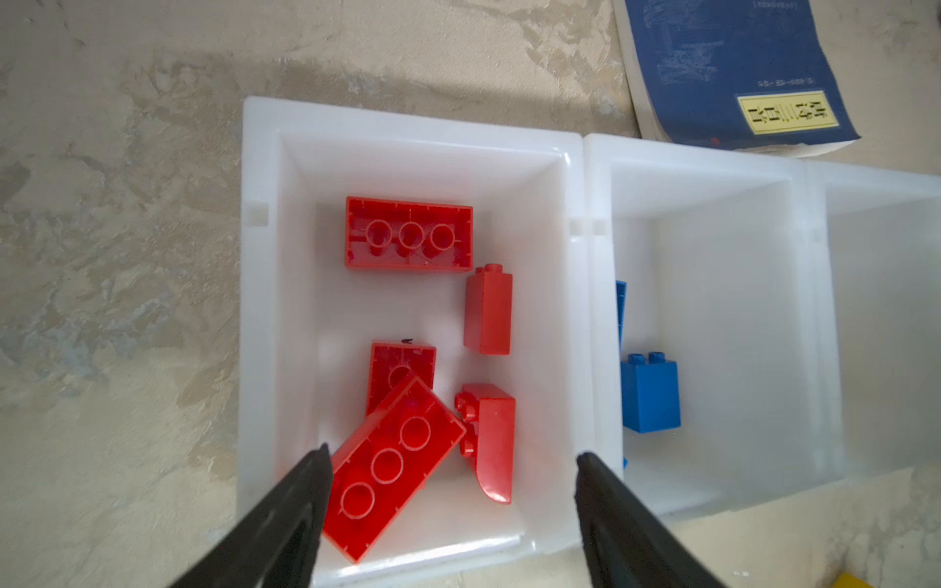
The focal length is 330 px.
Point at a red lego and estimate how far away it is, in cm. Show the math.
Pixel: (400, 235)
Edges: (346, 231), (472, 237)
Apparent span = sqrt((472 - 346)^2 + (237 - 231)^2) = 126 px
Actual span ≈ 6.4 cm
Depth = focal length * actual span / apparent span = 330 * 6.4 / 126 = 16.8 cm
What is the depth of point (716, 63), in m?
0.240
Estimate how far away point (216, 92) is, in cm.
17.3
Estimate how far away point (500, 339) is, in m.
0.164
